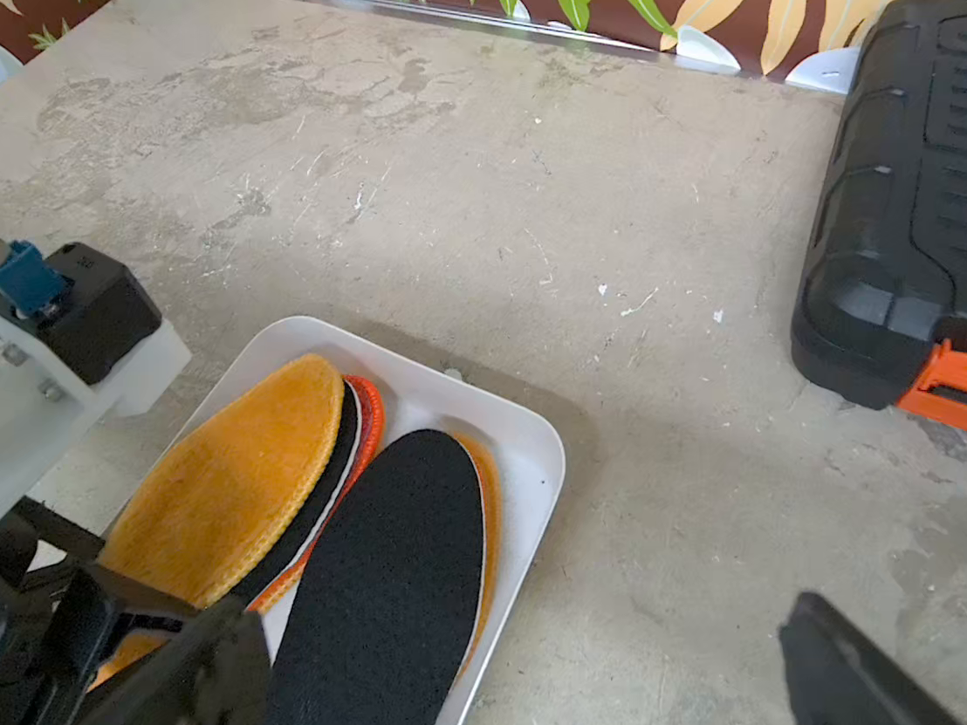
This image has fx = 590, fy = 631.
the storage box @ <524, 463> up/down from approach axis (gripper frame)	12.6 cm down
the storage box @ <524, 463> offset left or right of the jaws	0.4 cm to the right
